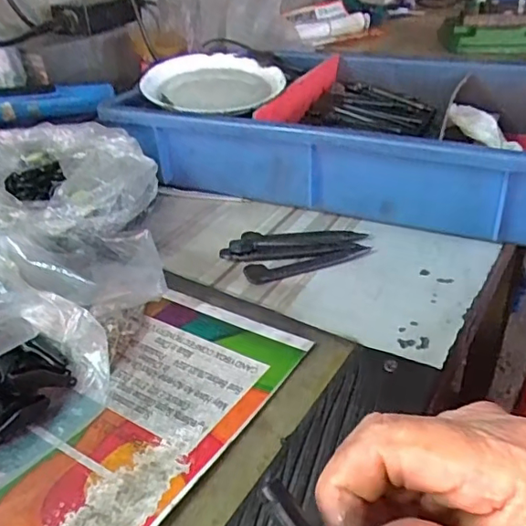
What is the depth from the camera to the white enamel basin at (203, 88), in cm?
53.9
